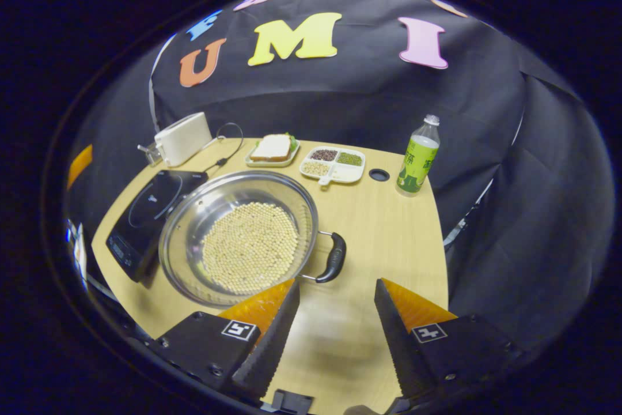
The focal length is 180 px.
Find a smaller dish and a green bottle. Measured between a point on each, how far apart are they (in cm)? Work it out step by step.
Smaller dish: at (323, 168), depth ≈ 46.5 cm
Green bottle: at (423, 146), depth ≈ 31.4 cm
Difference across the image ≈ 20.5 cm
Depth difference = 46.5 - 31.4 = 15.1 cm
Straight-line distance = √(difference across the image² + depth difference²) = √(20.5² + 15.1²) = 25.5 cm
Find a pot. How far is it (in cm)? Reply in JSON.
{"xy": [249, 186], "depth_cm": 32.4}
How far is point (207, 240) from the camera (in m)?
0.280
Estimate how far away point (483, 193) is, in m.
0.720
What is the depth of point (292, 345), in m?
0.188
